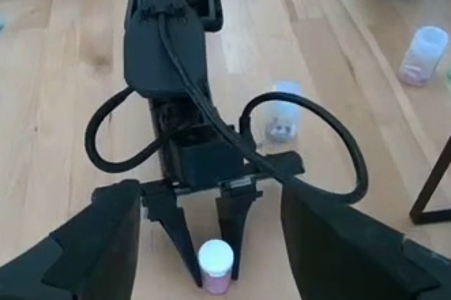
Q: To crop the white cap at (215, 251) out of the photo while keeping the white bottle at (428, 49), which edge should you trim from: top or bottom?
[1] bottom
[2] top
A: [1]
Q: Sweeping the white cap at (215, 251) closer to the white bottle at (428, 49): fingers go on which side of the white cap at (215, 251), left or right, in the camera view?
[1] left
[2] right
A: [1]
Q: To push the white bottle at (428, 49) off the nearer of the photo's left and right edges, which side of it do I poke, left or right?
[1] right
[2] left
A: [2]
